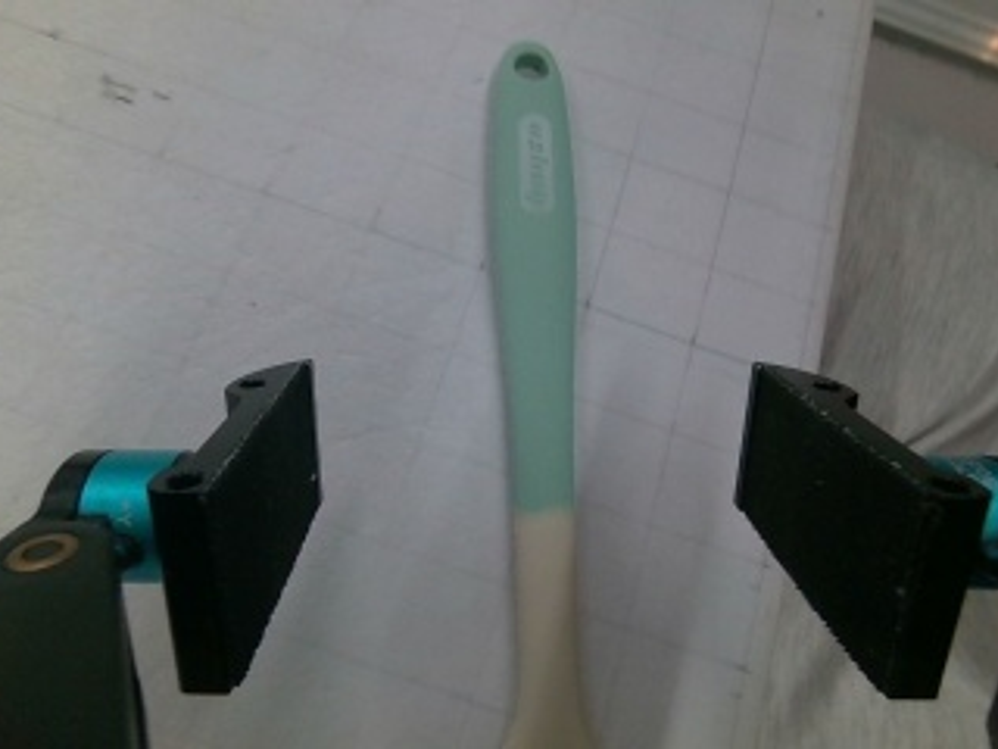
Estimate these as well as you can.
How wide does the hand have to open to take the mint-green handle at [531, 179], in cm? 1.7 centimetres
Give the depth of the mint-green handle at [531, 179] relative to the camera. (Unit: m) 0.145 metres
